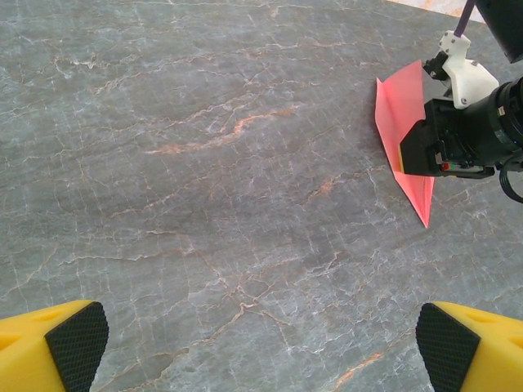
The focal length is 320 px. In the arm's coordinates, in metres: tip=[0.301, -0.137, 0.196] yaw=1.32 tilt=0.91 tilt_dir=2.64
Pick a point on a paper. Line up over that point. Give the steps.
Paper: at (400, 94)
Where the gripper would land: (193, 332)
Gap right in the picture ≈ 0.234 m
Gap up in the picture ≈ 0.276 m
Picture right, in the arm's axes = (cos(yaw), sin(yaw)) = (cos(1.32), sin(1.32)) = (0.248, 0.969)
Picture up, in the arm's axes = (-sin(yaw), cos(yaw)) = (-0.969, 0.248)
Move = gap right * picture right + gap up * picture up = 0.234 * (0.248, 0.969) + 0.276 * (-0.969, 0.248) = (-0.209, 0.295) m
Goal = tip + move = (0.301, -0.137) + (-0.209, 0.295) = (0.092, 0.158) m
Distance to move = sqrt((-0.209)^2 + 0.295^2) = 0.362 m
Lined up to begin with (within 0.02 m)? 0.362 >= 0.02, so no
